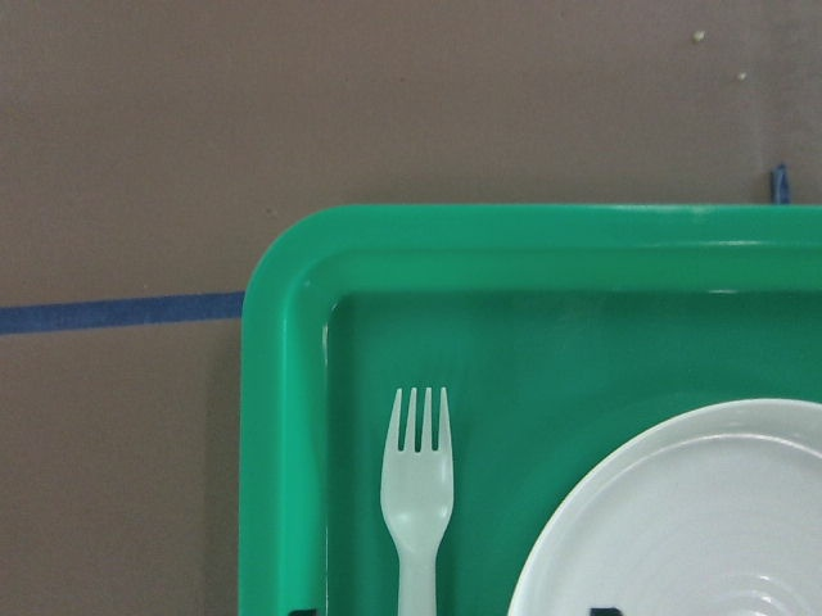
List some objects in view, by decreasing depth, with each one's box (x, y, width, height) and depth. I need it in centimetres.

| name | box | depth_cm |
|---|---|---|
| green tray | [239, 205, 583, 411] | 22.4 |
| white plate | [509, 399, 313, 217] | 21.2 |
| white plastic fork | [380, 388, 73, 228] | 21.1 |

